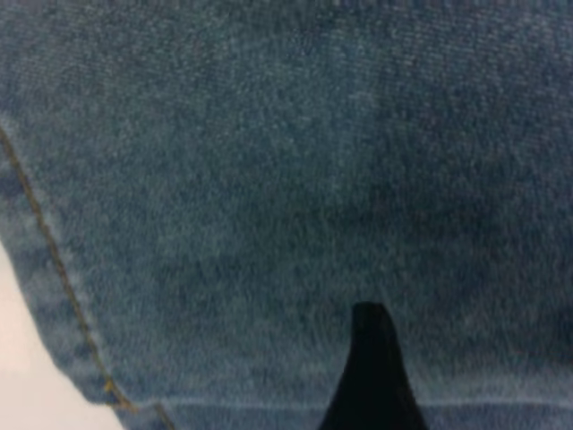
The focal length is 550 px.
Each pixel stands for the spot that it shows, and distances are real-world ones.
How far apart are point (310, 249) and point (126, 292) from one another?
5.3 cm

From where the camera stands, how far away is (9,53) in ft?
0.466

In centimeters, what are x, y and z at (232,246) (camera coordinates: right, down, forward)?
(-1.6, 0.6, 14.5)

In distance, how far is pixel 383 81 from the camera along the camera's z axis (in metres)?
0.130

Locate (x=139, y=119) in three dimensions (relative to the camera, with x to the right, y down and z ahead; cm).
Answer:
(-3.9, -2.7, 14.2)

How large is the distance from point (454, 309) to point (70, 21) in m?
0.120

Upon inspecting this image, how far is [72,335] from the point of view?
0.160m

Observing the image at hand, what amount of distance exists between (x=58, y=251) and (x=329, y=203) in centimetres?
7.7

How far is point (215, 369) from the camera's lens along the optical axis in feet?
0.504

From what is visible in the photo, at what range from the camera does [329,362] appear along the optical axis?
14.7 cm

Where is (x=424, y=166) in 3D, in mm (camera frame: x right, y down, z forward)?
(32, -14, 132)

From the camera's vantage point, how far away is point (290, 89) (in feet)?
0.440

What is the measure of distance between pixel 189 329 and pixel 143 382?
0.022 metres

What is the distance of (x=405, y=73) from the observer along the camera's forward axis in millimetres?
128

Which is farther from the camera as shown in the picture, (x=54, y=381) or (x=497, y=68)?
(x=54, y=381)

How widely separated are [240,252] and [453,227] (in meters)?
0.055

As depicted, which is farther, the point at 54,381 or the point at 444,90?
the point at 54,381

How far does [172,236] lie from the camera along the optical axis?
14.7 cm

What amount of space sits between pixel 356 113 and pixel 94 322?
0.093 metres

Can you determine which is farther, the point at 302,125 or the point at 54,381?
the point at 54,381

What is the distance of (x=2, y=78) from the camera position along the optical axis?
144mm
